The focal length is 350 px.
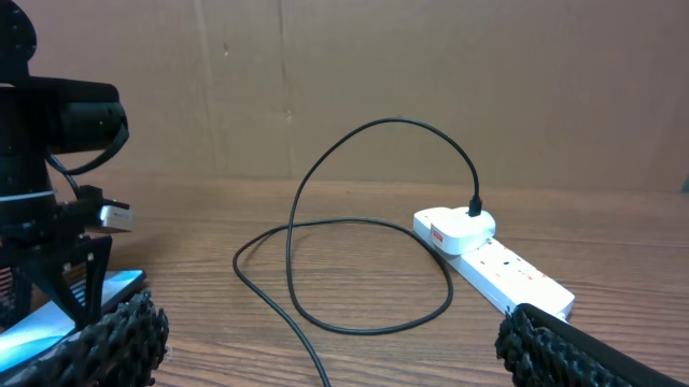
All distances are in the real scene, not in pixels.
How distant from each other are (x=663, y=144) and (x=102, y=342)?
74.5 centimetres

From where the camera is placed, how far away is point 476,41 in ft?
1.725

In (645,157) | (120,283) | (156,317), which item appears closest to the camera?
(156,317)

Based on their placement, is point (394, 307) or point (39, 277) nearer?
point (39, 277)

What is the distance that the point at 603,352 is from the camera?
6.6cm

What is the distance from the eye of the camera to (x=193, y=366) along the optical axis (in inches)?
11.58

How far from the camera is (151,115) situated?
0.644 metres

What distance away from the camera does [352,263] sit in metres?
0.418

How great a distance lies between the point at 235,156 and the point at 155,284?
12.47 inches

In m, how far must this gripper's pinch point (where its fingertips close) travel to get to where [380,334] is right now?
0.249

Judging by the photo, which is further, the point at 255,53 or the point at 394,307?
the point at 255,53

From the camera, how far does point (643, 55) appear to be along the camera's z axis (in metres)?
0.504

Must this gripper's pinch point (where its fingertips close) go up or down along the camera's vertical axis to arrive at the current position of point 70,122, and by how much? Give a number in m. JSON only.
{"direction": "up", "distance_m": 0.096}

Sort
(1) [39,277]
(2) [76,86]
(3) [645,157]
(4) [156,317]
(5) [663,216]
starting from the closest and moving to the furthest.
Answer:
(4) [156,317] → (1) [39,277] → (2) [76,86] → (5) [663,216] → (3) [645,157]

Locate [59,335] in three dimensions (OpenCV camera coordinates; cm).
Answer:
(-25.6, 13.1, 31.4)

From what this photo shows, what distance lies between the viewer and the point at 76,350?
0.065 metres

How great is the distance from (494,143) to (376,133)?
199 millimetres

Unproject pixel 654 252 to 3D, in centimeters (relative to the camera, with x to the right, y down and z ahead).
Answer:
(38.6, 7.4, 42.7)

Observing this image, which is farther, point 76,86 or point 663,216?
point 663,216

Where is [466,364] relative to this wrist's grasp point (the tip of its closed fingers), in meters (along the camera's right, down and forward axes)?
(0.105, 0.110, 0.196)

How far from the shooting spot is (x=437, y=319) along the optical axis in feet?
1.103

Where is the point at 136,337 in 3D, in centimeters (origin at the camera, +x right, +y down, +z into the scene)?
(-4.8, 3.4, 8.1)

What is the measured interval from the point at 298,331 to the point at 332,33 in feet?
1.459

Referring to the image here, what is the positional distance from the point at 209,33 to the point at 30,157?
1.239ft

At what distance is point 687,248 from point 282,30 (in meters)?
0.633

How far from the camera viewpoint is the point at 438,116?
57.8 centimetres

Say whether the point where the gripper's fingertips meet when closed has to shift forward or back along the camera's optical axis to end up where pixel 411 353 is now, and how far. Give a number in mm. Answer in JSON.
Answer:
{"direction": "forward", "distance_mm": 208}
